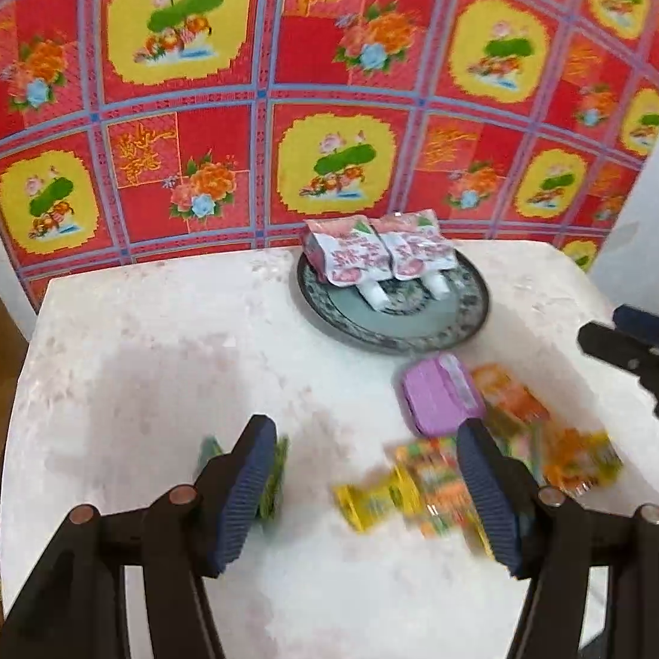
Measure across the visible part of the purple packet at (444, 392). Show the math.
Actual size ≈ 5.1 cm
Endpoints: (406, 412), (472, 379)
Size in pixels = sqrt((472 - 406)^2 + (412 - 379)^2) = 74 px
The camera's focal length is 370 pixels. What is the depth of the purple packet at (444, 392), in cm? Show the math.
Depth = focal length * actual size / size in pixels = 370 * 5.1 / 74 = 25.5 cm
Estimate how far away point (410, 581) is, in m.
0.172
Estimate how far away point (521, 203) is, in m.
0.430
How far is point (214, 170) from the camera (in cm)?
28.9
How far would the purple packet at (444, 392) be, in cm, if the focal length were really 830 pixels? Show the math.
Depth = focal length * actual size / size in pixels = 830 * 5.1 / 74 = 57.2 cm
